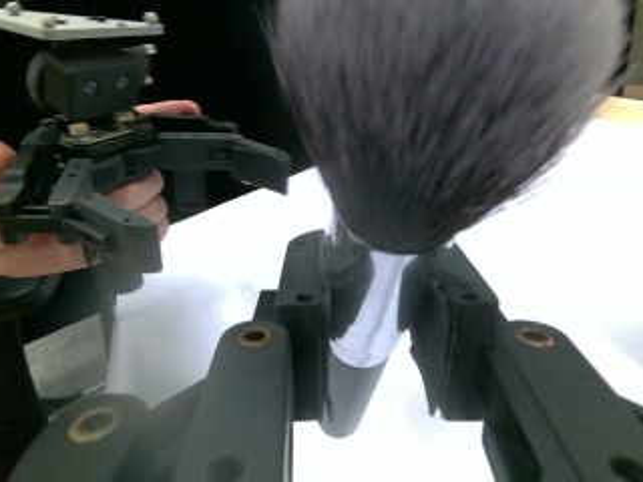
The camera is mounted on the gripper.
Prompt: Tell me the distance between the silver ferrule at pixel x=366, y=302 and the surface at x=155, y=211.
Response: Between the silver ferrule at pixel x=366, y=302 and the surface at x=155, y=211, the distance is 21.3 centimeters.

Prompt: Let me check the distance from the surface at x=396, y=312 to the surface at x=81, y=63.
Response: Measured point to point, the surface at x=396, y=312 and the surface at x=81, y=63 are 20.8 centimeters apart.

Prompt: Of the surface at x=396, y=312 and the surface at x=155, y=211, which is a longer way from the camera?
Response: Between the surface at x=396, y=312 and the surface at x=155, y=211, the greater distance from the camera belongs to the surface at x=155, y=211.

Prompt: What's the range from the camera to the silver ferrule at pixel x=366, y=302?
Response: The depth at the silver ferrule at pixel x=366, y=302 is 8.4 centimeters.

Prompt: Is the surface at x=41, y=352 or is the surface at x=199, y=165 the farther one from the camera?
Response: Measured from the camera, the farther of the surface at x=41, y=352 and the surface at x=199, y=165 is the surface at x=41, y=352.

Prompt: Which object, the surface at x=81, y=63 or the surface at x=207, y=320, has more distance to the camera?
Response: In this photo, of the surface at x=81, y=63 and the surface at x=207, y=320, the more distant one is the surface at x=207, y=320.

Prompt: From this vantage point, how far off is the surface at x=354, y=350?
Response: The surface at x=354, y=350 sits 9.5 centimeters from the camera.

